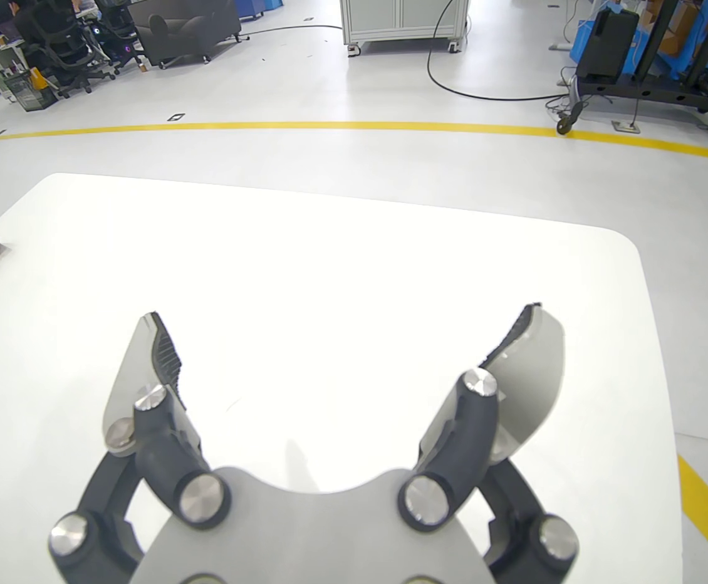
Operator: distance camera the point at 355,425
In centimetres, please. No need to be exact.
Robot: It's roughly 25 cm from the lens.
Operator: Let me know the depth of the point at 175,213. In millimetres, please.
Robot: Roughly 426 mm from the viewpoint.
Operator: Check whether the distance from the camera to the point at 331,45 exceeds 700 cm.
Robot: No
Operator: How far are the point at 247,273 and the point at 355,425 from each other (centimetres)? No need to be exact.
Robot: ~21 cm
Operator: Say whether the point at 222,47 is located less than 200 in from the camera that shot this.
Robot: Yes
